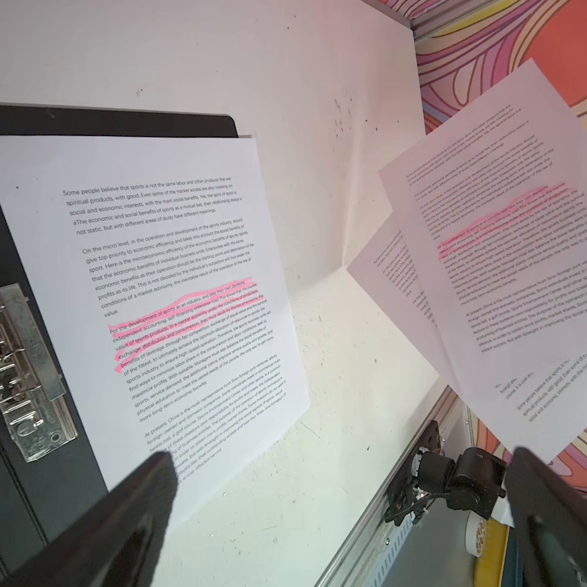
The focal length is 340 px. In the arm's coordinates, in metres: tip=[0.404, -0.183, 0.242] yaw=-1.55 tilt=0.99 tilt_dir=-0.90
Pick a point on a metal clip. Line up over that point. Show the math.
Metal clip: at (27, 385)
Spot straight below the gripper: (81, 375)
Offset right in the image ≈ -0.028 m
Offset up in the image ≈ -0.001 m
Image right, in the arm's axes = (cos(yaw), sin(yaw)) = (cos(-1.55), sin(-1.55)) = (0.021, -1.000)
Image up, in the arm's axes = (-sin(yaw), cos(yaw)) = (1.000, 0.021)
Move = offset right · image right + offset up · image up = -0.028 · (0.021, -1.000) + (-0.001) · (1.000, 0.021) = (-0.002, 0.028) m
Goal = tip + move = (0.404, -0.183) + (-0.002, 0.028) = (0.402, -0.155) m
Length of the move = √((-0.002)² + 0.028²) = 0.028 m
Lined up to begin with (within 0.02 m)? 0.028 ≥ 0.02, so no
